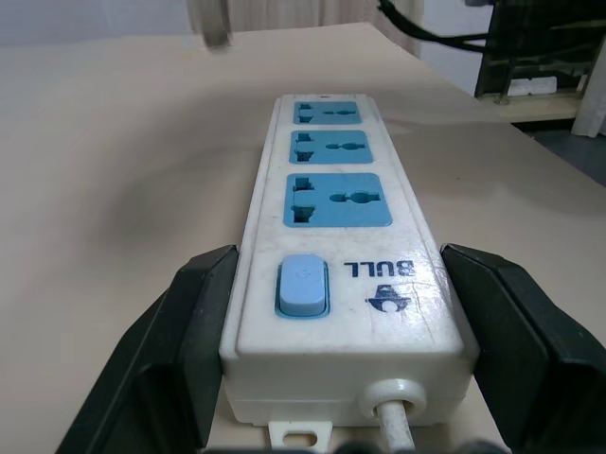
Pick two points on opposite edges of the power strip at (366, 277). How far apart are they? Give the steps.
Physical span ≈ 5.6 cm
Edge pixels: (241, 250), (457, 297)
Span in pixels = √((457 − 241)² + (297 − 250)²) = 221 px
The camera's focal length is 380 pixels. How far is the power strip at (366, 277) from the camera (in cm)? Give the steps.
Depth = focal length × physical span ÷ span in pixels = 380 × 5.6 ÷ 221 = 9.6 cm
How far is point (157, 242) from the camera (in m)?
0.159
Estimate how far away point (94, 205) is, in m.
0.184
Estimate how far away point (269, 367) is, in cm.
7.4
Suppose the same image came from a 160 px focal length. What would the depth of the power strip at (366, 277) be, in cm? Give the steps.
Depth = focal length × physical span ÷ span in pixels = 160 × 5.6 ÷ 221 = 4.1 cm
